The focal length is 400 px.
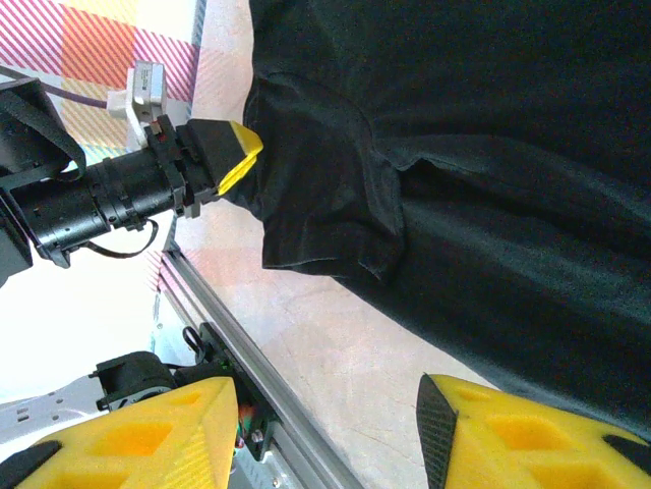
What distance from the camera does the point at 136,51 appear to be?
57.4 cm

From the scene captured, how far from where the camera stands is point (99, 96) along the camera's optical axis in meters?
0.569

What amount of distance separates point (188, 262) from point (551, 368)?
1.775ft

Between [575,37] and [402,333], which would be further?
[402,333]

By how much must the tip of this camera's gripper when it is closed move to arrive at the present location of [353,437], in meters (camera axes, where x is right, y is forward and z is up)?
(0.026, 0.244, -0.127)

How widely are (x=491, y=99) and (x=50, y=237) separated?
0.320 meters

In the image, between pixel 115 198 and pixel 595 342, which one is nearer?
pixel 595 342

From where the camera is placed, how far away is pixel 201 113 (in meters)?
0.573

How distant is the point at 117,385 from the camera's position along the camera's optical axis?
405 mm

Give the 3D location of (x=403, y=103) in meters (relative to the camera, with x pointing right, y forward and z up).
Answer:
(0.056, 0.273, 0.097)

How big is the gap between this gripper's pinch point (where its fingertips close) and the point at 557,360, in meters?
0.162

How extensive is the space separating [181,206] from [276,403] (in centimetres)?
23.1

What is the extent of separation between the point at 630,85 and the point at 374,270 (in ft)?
0.573

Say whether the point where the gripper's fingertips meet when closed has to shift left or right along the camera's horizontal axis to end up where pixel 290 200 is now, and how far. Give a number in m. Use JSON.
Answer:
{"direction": "left", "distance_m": 0.030}

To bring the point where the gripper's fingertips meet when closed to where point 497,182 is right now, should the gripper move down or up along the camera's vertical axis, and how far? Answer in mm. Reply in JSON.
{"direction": "up", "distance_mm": 70}

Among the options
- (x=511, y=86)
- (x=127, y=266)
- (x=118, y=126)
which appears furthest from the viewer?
(x=127, y=266)

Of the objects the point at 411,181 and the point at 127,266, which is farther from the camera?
the point at 127,266

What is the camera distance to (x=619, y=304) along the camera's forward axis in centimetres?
17.8

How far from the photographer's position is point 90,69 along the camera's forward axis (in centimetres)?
55.1

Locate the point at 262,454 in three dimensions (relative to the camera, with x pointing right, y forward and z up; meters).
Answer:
(-0.065, 0.444, -0.234)

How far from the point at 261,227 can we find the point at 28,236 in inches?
8.45

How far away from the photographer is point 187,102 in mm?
642

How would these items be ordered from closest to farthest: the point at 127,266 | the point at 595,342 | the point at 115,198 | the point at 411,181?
the point at 595,342 < the point at 411,181 < the point at 115,198 < the point at 127,266

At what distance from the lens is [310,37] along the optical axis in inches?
13.57

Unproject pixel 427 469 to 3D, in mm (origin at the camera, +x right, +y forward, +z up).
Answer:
(24, 88, -49)

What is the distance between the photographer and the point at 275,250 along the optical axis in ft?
1.264

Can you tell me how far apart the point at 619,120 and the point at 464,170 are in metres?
0.078
